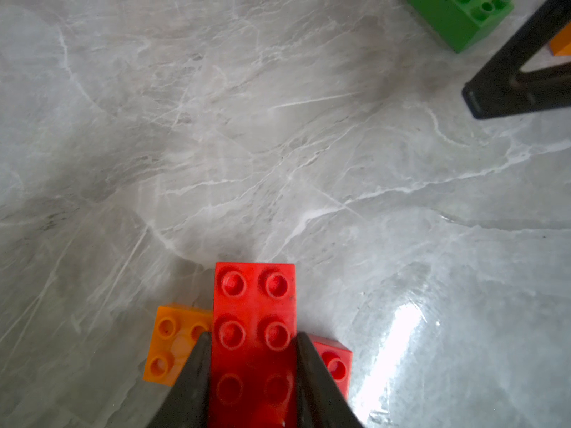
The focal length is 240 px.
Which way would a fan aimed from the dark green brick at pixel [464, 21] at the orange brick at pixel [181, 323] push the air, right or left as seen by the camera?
Left

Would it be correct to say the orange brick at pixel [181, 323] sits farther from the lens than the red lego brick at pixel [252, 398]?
Yes

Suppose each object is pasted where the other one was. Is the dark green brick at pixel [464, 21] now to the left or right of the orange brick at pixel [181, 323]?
Left

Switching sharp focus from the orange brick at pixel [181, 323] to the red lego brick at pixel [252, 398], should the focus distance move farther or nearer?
Nearer

